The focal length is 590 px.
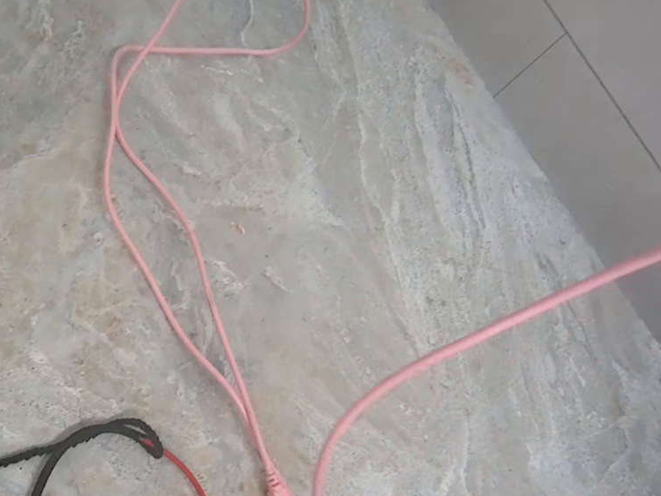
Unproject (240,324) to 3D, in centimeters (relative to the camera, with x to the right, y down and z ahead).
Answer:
(-6.1, 4.8, 39.2)

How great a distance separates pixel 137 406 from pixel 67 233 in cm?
11.1

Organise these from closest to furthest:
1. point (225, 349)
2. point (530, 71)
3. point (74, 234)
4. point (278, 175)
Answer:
point (74, 234)
point (225, 349)
point (278, 175)
point (530, 71)

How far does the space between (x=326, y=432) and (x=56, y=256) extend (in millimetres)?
206

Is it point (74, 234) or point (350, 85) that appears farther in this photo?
point (350, 85)

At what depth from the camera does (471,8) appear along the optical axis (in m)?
0.737

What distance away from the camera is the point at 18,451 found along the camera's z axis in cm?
27.5

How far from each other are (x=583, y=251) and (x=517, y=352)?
0.504 feet

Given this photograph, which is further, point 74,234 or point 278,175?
point 278,175

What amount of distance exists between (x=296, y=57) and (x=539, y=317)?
0.954ft

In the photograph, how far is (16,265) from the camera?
319 millimetres

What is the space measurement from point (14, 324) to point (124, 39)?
8.92 inches

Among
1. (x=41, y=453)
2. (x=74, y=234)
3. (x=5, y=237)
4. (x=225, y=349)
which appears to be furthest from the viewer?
(x=225, y=349)

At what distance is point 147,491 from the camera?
0.307m

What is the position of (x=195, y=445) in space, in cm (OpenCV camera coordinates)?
(-8.0, 11.0, 33.6)

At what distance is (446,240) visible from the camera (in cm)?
54.4

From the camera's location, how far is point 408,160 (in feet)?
1.838

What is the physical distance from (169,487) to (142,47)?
0.979ft

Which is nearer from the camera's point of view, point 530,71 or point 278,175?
point 278,175

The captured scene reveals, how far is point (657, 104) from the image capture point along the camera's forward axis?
0.669 m

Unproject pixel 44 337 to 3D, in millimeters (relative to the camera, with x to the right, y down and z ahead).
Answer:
(-163, 46, 310)

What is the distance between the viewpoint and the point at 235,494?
33.8cm

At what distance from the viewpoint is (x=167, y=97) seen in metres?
0.439
